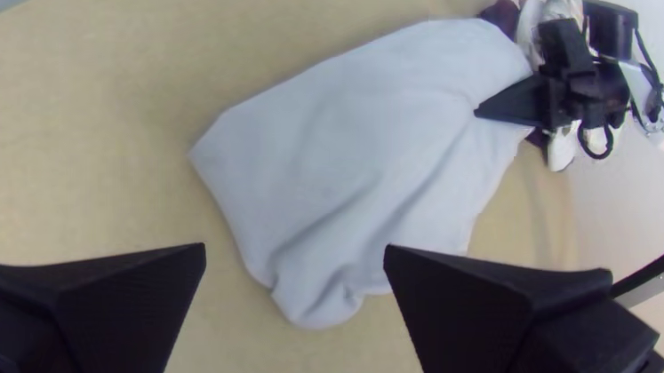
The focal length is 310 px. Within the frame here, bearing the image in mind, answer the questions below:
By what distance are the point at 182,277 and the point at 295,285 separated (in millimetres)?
144

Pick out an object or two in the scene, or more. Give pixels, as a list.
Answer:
- t-shirt [368, 152]

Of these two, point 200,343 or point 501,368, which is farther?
point 200,343

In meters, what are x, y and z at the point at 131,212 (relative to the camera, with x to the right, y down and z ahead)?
(-0.142, 0.020, 0.184)

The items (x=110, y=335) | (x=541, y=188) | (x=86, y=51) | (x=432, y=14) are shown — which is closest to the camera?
(x=110, y=335)

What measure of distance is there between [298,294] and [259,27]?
23.2 cm

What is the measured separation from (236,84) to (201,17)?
0.246 feet

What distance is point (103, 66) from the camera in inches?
7.03

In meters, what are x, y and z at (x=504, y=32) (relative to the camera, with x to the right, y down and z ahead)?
(0.311, -0.260, 0.425)

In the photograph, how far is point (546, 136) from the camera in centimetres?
48.2

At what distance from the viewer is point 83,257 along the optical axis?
0.161 meters

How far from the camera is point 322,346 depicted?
0.805ft

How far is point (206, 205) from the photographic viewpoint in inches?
8.37

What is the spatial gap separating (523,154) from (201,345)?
20.93 inches

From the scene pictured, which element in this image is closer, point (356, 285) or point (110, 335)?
point (110, 335)

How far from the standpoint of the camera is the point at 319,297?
0.223 m

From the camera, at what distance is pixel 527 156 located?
0.466 meters

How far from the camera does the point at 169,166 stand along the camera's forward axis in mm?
202
